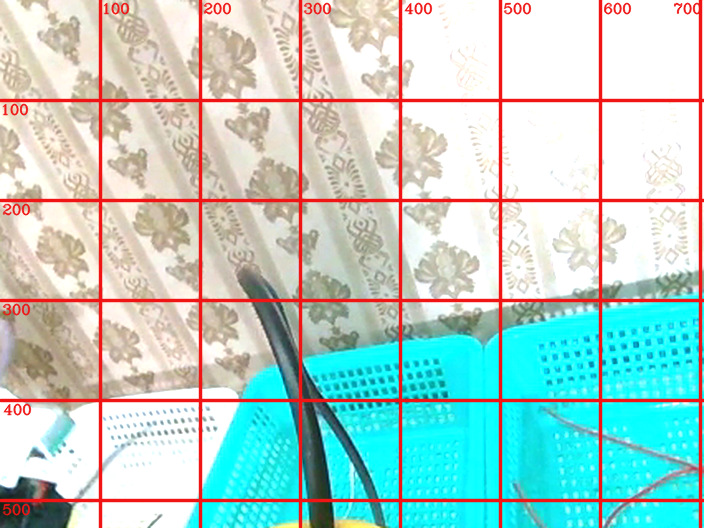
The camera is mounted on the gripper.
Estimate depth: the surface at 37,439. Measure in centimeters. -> 50
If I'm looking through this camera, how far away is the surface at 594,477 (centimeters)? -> 59
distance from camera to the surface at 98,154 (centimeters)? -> 67
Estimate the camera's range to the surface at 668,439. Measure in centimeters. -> 60
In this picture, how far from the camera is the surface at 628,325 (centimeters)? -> 62
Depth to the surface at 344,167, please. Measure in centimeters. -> 64
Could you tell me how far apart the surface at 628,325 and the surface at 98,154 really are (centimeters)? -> 56
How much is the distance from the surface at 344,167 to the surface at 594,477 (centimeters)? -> 37
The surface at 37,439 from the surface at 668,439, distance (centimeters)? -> 56
